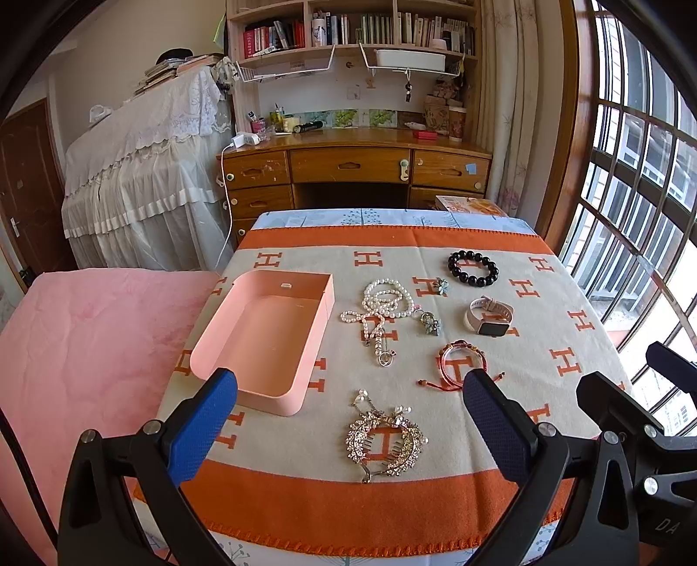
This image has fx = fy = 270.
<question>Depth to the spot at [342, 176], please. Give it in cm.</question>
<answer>Maybe 102.2 cm.</answer>
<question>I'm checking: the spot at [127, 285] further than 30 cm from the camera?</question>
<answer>Yep.</answer>
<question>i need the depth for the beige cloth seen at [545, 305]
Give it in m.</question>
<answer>Estimated at 0.348 m.</answer>
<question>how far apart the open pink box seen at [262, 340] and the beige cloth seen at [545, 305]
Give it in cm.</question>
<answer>43.0 cm</answer>
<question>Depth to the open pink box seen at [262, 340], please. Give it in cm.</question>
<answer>Looks like 32.6 cm.</answer>
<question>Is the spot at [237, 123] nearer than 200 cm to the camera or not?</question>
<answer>Yep.</answer>
